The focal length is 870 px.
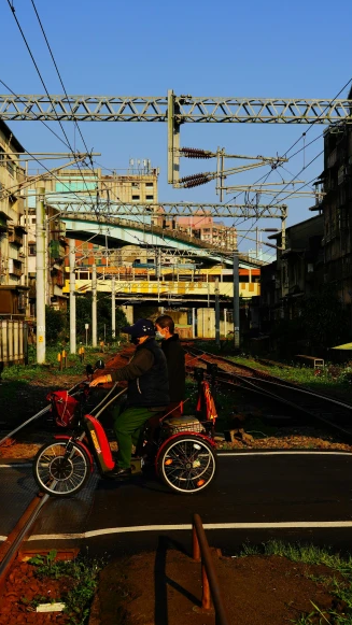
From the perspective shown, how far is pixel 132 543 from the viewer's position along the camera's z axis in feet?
24.6

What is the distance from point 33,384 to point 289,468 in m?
19.5

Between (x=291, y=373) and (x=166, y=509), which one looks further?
(x=291, y=373)

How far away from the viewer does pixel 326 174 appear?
59.0 meters

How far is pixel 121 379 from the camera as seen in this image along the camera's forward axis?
30.0 ft

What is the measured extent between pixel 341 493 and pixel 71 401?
3.15 meters

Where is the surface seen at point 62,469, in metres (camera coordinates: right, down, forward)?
(-1.24, 1.72, 9.54)

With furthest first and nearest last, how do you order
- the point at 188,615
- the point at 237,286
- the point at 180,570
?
the point at 237,286 → the point at 180,570 → the point at 188,615

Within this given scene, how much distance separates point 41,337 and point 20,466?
90.3 ft

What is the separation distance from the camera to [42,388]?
92.2 ft

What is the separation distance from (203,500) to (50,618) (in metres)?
3.71

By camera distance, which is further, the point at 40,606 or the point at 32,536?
the point at 32,536

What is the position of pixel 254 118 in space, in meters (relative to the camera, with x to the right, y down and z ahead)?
(2.50, -6.18, 27.90)

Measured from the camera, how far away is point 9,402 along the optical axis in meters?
23.0

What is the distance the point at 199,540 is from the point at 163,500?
3924 mm

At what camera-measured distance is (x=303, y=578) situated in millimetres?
6268

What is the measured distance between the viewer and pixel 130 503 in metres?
9.24

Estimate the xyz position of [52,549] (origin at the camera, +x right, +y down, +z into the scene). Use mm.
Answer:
(-1042, 1993, 7321)

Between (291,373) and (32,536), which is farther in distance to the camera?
(291,373)

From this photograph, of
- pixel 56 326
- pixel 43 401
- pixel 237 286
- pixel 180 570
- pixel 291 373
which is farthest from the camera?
pixel 56 326

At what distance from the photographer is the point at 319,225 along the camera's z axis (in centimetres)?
7769

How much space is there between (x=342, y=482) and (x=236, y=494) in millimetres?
1420

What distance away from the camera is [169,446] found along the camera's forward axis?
946 centimetres
